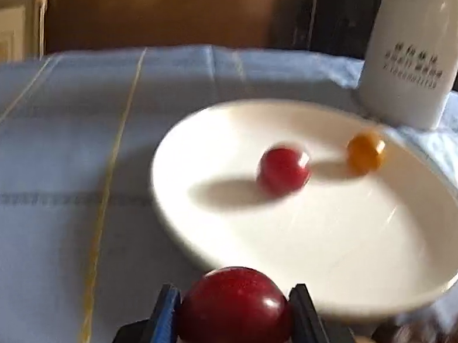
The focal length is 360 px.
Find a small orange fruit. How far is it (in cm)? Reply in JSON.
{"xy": [365, 152], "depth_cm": 31.4}
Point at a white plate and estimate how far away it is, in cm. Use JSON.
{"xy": [332, 255], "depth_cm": 24.6}
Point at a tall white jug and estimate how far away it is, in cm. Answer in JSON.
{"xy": [420, 56], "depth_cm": 39.4}
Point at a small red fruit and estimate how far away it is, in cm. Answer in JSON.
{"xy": [283, 170], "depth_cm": 26.7}
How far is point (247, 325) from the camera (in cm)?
10.4
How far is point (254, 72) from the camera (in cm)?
53.6
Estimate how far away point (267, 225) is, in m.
0.26
